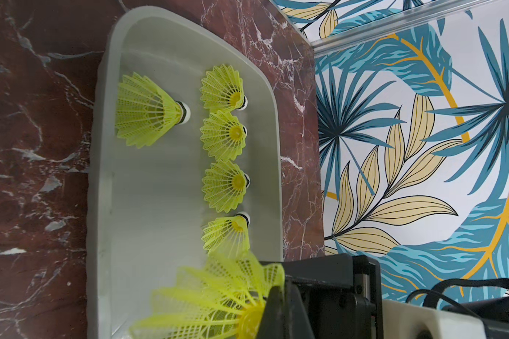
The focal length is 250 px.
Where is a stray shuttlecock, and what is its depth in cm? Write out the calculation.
Location: (148, 113)
Edges: (125, 139), (162, 89)
Size in the image = √((162 - 125)² + (139 - 89)²) = 62 px
Real size ≈ 6.0 cm
Depth = focal length · real size / size in the image = 250 · 6.0 / 62 = 24.2 cm
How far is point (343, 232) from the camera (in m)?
0.758
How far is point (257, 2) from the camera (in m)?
0.505
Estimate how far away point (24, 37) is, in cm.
19.5
